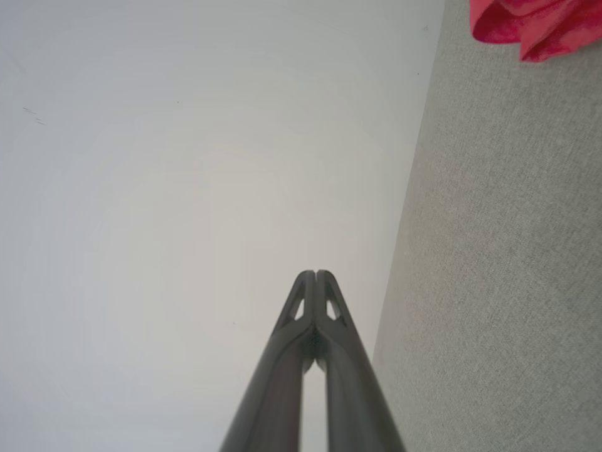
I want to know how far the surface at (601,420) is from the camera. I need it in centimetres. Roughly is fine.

~12cm

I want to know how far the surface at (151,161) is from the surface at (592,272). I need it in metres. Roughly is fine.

~0.60m

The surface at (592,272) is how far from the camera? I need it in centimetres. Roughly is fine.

~13cm

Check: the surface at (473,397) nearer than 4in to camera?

No

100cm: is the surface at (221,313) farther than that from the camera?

No

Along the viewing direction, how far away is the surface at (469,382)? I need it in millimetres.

~213mm

